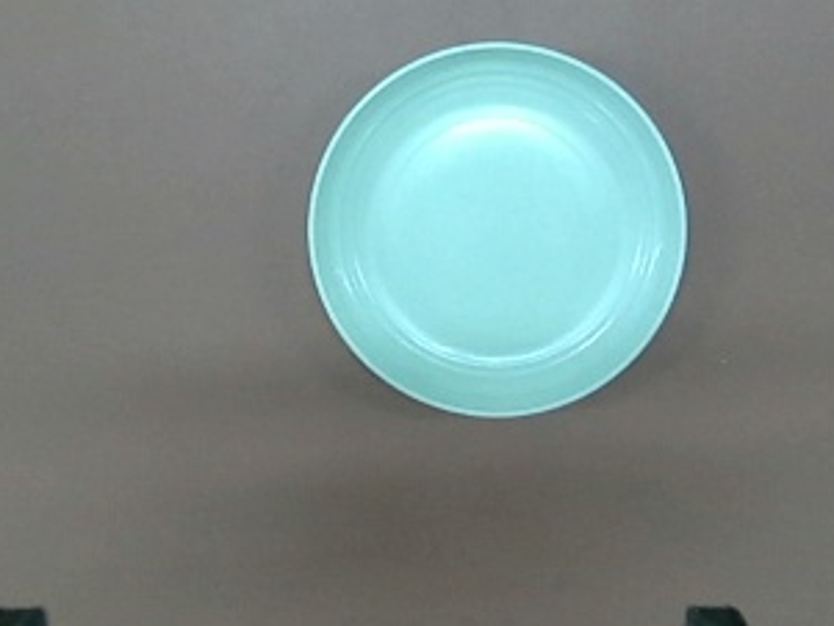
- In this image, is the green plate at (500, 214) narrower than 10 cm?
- no
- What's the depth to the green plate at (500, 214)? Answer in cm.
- approx. 57.7 cm
